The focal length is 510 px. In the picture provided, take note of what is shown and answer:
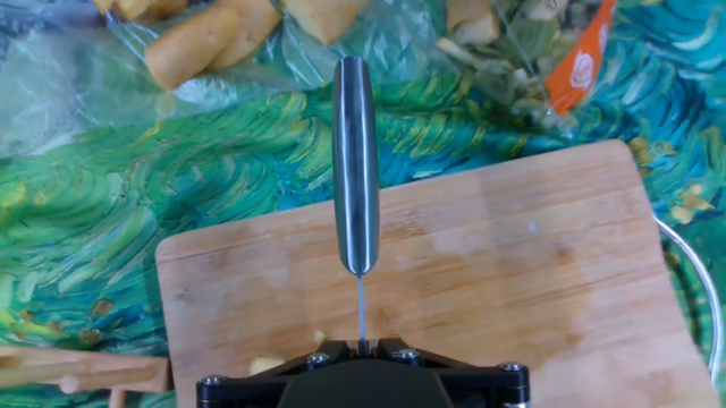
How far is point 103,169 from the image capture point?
36.0 centimetres

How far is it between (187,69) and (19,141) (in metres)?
0.126

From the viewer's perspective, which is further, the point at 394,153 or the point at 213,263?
the point at 394,153

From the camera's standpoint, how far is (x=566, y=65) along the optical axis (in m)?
0.326

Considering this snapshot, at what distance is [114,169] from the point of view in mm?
360

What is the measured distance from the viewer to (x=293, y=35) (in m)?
0.380

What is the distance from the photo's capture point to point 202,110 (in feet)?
1.213

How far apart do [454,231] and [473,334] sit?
0.224 ft

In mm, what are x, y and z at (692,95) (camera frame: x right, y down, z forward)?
(231, -82, 364)

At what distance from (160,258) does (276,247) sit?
76 millimetres

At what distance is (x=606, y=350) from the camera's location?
33.1 cm

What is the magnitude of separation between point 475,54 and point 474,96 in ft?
0.107

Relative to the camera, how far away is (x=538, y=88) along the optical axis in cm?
33.2

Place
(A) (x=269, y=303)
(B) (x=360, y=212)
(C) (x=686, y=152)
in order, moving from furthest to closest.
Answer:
1. (C) (x=686, y=152)
2. (A) (x=269, y=303)
3. (B) (x=360, y=212)

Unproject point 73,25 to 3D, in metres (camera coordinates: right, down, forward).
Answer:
(-0.212, -0.135, 0.371)

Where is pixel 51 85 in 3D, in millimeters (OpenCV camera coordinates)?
(-223, -89, 362)

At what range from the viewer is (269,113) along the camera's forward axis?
1.211 feet

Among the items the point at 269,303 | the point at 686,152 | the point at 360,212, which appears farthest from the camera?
the point at 686,152

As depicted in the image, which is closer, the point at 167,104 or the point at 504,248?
the point at 504,248

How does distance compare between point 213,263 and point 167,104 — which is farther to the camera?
point 167,104

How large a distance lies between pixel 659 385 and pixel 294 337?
23.5 cm

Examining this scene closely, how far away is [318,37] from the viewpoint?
1.243ft

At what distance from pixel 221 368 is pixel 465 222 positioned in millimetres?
185
